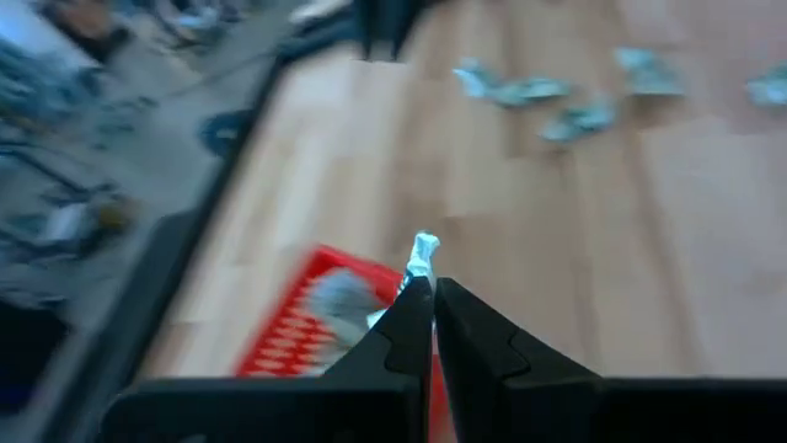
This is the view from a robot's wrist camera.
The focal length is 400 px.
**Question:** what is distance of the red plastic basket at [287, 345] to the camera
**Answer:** 23.8 cm or so.

